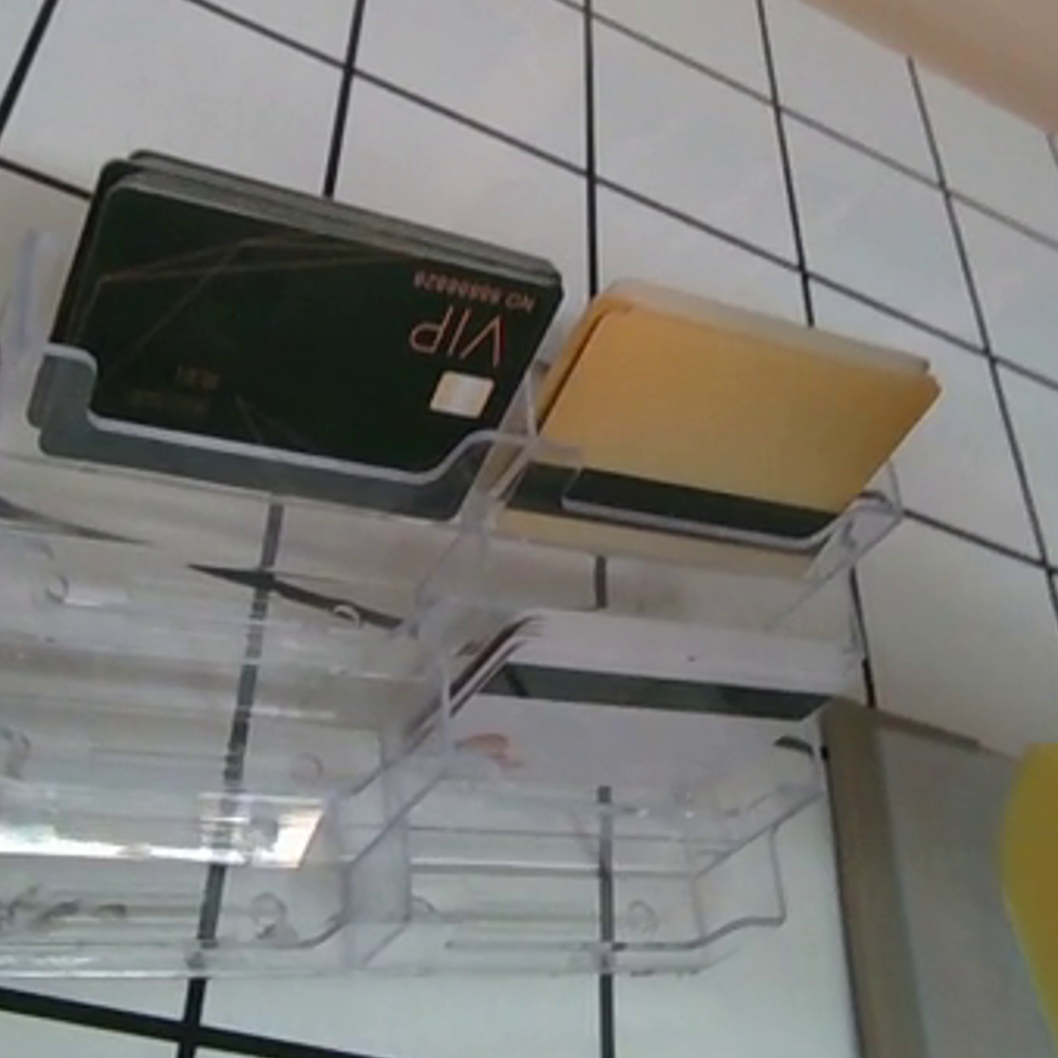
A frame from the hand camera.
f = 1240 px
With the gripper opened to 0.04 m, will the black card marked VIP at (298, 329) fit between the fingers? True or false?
False
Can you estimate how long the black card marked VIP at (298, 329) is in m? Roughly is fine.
0.09 m
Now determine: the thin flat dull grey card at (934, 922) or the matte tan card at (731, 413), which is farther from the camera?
The thin flat dull grey card
